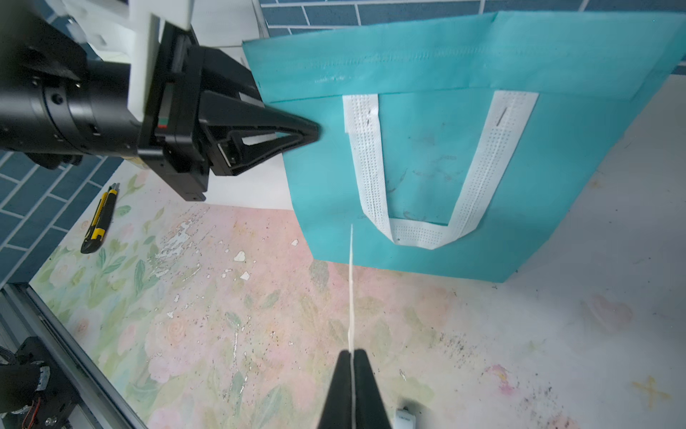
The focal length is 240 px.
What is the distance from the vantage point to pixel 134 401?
356 mm

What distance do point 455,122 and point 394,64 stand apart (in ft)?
0.179

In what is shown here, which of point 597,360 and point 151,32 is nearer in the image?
point 151,32

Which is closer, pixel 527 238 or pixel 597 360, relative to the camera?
pixel 527 238

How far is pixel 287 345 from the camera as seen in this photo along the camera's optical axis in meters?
0.329

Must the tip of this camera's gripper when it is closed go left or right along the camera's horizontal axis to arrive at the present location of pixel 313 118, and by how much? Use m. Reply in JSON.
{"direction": "left", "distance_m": 0.025}

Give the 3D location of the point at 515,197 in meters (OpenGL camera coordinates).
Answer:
(0.133, 0.019, -0.190)

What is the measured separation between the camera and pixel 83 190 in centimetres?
61.3

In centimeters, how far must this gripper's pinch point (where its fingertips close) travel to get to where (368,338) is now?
23.0

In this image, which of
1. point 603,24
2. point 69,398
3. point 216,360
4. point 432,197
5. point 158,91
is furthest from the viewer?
point 69,398

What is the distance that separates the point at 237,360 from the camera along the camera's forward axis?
0.339m

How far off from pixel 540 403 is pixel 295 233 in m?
0.354

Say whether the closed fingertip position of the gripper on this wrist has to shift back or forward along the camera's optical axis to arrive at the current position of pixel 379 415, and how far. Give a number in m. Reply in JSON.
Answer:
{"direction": "back", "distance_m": 0.032}

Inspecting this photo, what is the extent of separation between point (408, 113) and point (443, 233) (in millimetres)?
115

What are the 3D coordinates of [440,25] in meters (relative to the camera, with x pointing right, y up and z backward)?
(0.051, 0.101, -0.132)

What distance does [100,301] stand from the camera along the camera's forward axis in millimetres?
451

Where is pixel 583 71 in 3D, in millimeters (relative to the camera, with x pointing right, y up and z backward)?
(127, 76, -129)

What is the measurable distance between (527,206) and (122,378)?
58.2cm

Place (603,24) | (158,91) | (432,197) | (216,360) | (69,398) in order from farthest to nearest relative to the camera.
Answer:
(69,398), (216,360), (432,197), (158,91), (603,24)

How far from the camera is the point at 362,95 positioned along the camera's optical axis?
0.164 m

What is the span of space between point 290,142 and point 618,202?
39.1 centimetres

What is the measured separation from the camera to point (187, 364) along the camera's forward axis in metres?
0.356

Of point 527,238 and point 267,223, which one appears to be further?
point 267,223

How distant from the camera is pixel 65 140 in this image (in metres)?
0.157

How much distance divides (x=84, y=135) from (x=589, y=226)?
1.594 feet

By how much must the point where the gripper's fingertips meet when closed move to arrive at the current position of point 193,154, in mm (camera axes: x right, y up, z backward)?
(-96, 90, -55)

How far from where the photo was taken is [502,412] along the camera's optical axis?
0.248 meters
